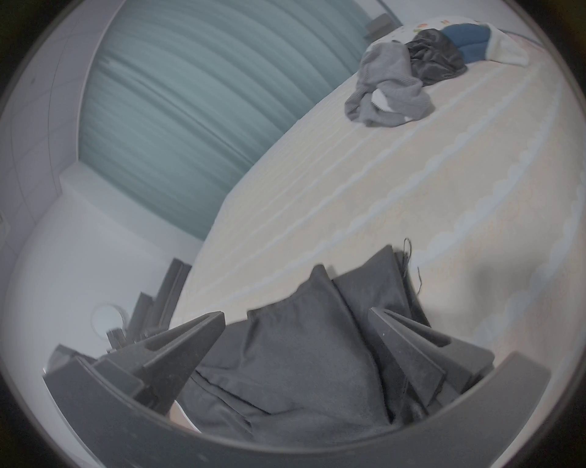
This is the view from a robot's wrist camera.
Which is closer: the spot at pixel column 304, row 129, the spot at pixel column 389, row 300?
The spot at pixel column 389, row 300

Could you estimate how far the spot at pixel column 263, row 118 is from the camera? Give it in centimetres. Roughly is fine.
115 cm

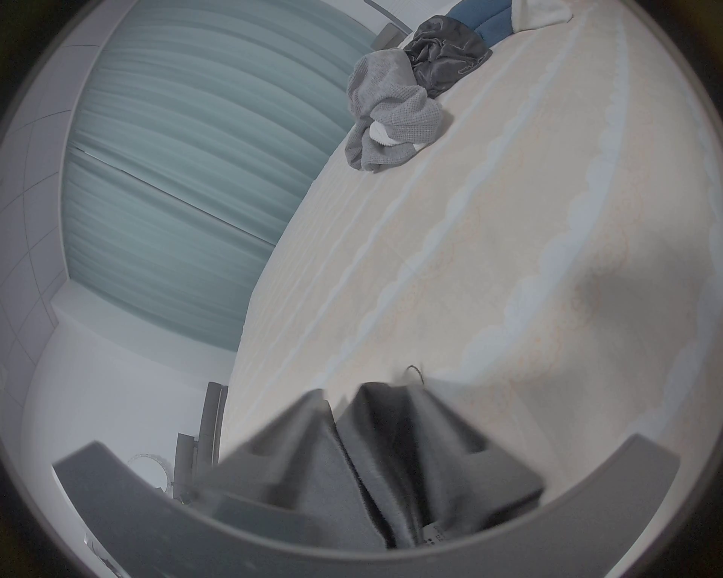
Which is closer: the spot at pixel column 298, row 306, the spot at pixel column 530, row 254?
The spot at pixel column 530, row 254

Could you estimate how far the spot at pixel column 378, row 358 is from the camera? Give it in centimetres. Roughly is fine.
13 cm

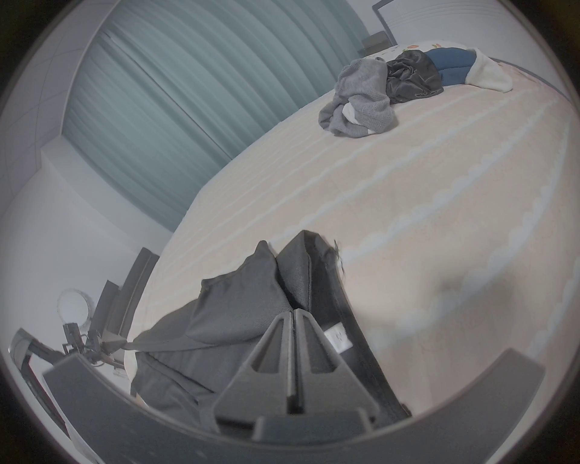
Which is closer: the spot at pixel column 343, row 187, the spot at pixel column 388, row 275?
The spot at pixel column 388, row 275

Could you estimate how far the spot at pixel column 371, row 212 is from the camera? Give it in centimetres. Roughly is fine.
15 cm

